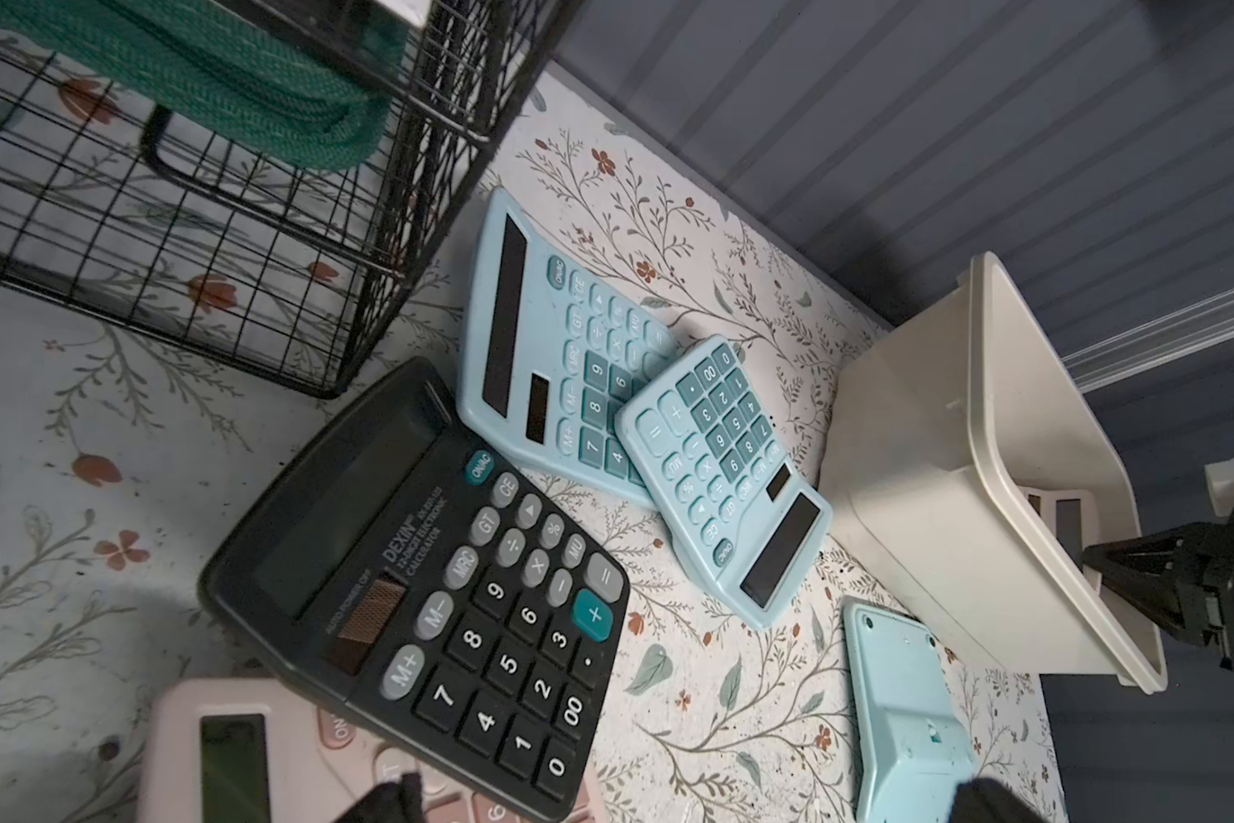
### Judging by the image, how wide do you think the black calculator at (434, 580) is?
It's about 14.7 centimeters across.

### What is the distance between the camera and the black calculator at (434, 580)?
Estimated at 20.6 centimeters.

